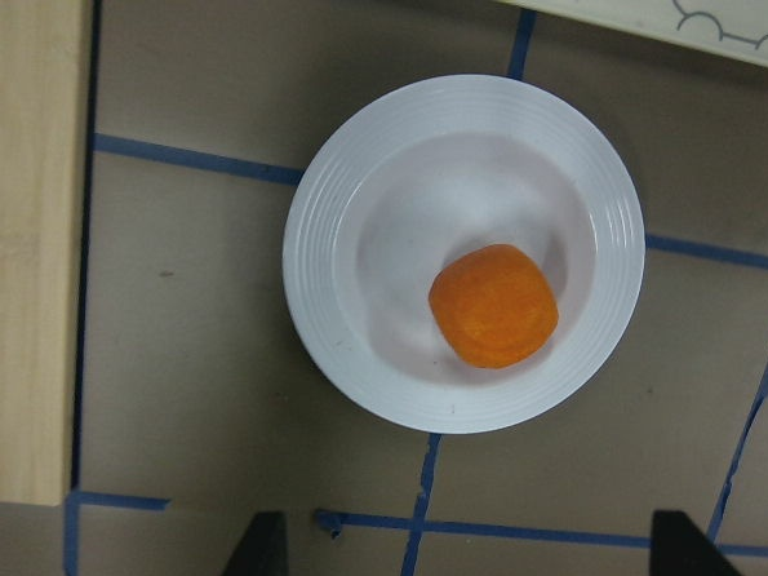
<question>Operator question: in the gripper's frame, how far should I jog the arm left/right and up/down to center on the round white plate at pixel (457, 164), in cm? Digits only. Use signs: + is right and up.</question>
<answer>[1.1, 12.3]</answer>
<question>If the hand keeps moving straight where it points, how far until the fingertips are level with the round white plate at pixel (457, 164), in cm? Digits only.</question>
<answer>21.8</answer>
